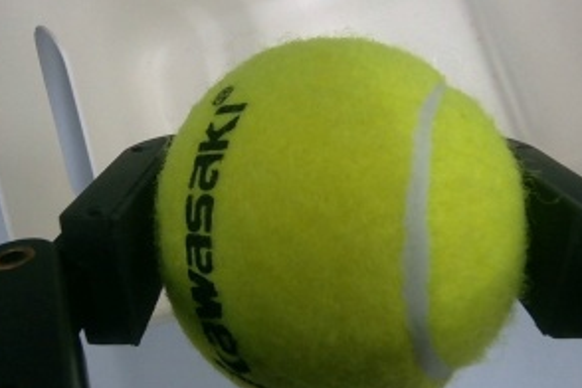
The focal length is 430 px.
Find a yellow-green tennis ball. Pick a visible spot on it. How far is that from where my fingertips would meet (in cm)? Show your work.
Where the fingertips would meet: pixel (328, 197), depth ≈ 11.2 cm
Yellow-green tennis ball: pixel (339, 212), depth ≈ 6.0 cm
Ahead = object depth - fingertip depth = 6.0 - 11.2 = -5.2 cm
Right of the fingertips ≈ -0.2 cm
Down from the fingertips ≈ -0.1 cm
Distance = √(ahead² + right² + down²) = √((-5.2)² + (-0.2)² + (-0.1)²) = 5.2 cm
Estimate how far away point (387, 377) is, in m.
0.063
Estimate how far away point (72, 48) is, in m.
0.203
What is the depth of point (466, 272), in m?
0.064
